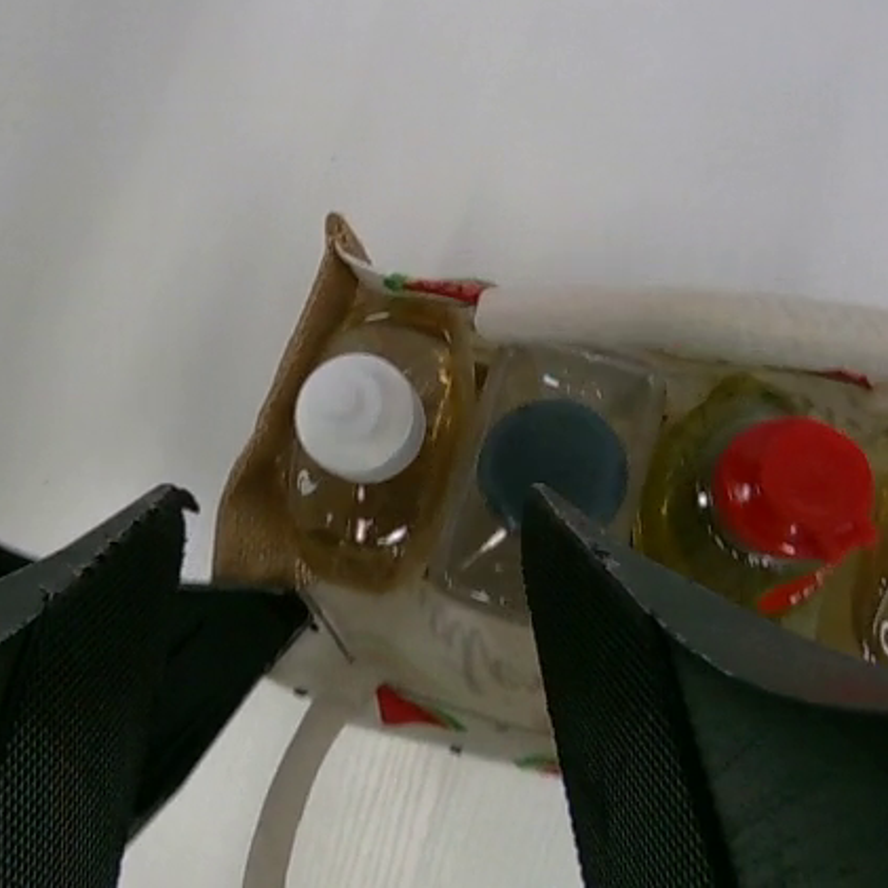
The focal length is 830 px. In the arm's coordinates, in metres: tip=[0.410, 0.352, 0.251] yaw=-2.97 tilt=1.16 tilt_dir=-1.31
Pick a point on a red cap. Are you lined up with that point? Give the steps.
Red cap: pixel (794, 488)
Where the gripper would land if lowered vertically: (404, 543)
Error right in the image ≈ 0.083 m
Error up in the image ≈ 0.004 m
Image right, in the arm's axes = (cos(yaw), sin(yaw)) = (cos(-2.97), sin(-2.97)) = (-0.985, -0.171)
Image up, in the arm's axes = (-sin(yaw), cos(yaw)) = (0.171, -0.985)
Move = error right · image right + error up · image up = 0.083 · (-0.985, -0.171) + 0.004 · (0.171, -0.985) = (-0.081, -0.018) m
New position = tip + move = (0.410, 0.352) + (-0.081, -0.018) = (0.329, 0.334) m
Length of the move = √((-0.081)² + (-0.018)²) = 0.083 m
Lined up (within 0.02 m)? 0.083 ≥ 0.02, so no
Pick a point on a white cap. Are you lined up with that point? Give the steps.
White cap: pixel (357, 412)
Where the gripper would land if lowered vertically: (404, 543)
Error right in the image ≈ -0.006 m
Error up in the image ≈ 0.027 m
Image right, in the arm's axes = (cos(yaw), sin(yaw)) = (cos(-2.97), sin(-2.97)) = (-0.985, -0.171)
Image up, in the arm's axes = (-sin(yaw), cos(yaw)) = (0.171, -0.985)
Move = error right · image right + error up · image up = -0.006 · (-0.985, -0.171) + 0.027 · (0.171, -0.985) = (0.011, -0.026) m
New position = tip + move = (0.410, 0.352) + (0.011, -0.026) = (0.421, 0.326) m
Length of the move = √(0.011² + (-0.026)²) = 0.028 m
Lined up (within 0.02 m)? 0.028 ≥ 0.02, so no
